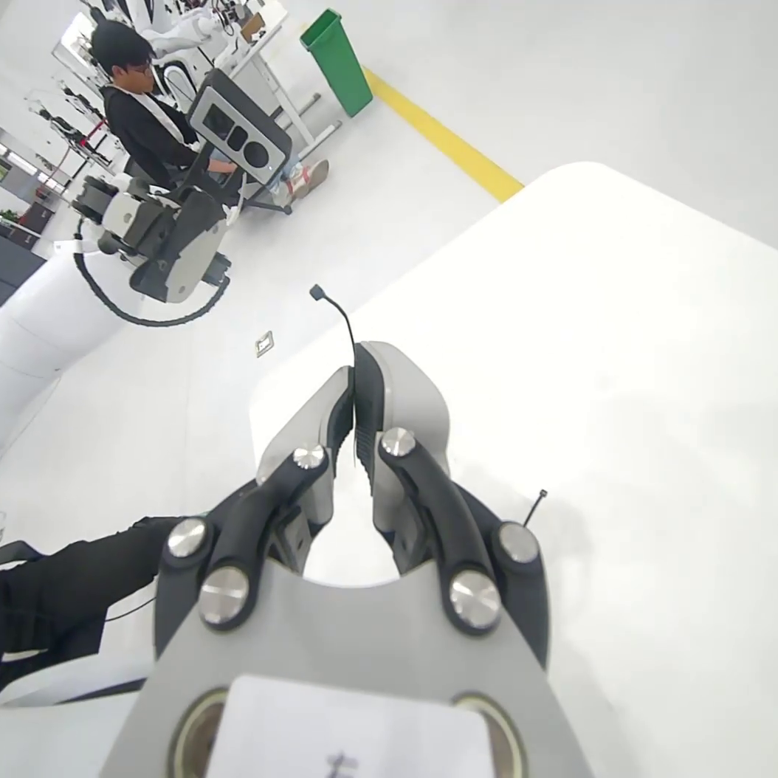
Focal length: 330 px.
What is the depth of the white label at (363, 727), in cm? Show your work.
True size ~ 3.5 cm
Edge pixels: (220, 727), (486, 727)
Apparent size = 486 - 220 = 266 px
Distance = focal length * true size / apparent size = 330 * 3.5 / 266 = 4.3 cm
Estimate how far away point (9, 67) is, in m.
4.327
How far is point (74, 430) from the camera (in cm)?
262.0
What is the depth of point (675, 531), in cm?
23.9
